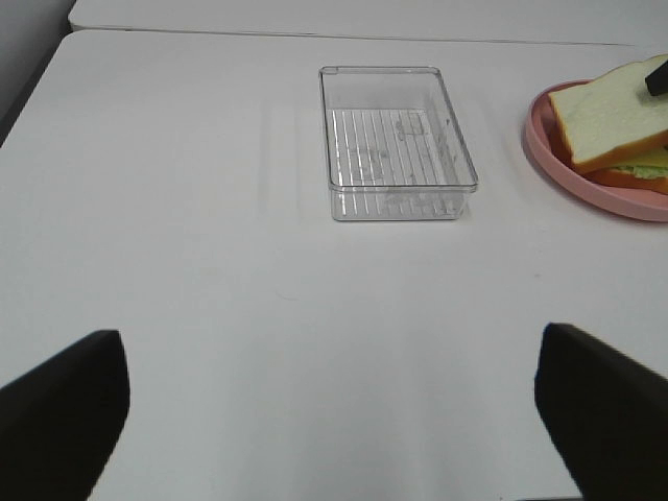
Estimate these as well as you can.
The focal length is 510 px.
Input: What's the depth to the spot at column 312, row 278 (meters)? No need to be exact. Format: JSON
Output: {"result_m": 0.43}
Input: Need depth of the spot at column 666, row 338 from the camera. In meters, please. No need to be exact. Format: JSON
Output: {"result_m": 0.41}
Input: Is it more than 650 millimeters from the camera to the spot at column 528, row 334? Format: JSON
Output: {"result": false}
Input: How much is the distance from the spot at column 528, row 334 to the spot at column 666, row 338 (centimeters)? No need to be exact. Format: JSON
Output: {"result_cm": 11}
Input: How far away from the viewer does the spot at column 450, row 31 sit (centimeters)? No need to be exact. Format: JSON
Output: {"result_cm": 72}
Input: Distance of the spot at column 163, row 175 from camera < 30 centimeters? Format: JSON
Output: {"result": false}
